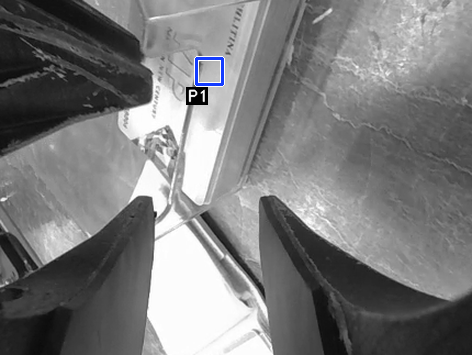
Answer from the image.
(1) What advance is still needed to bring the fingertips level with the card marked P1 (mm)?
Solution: 33
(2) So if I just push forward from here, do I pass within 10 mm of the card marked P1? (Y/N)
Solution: N
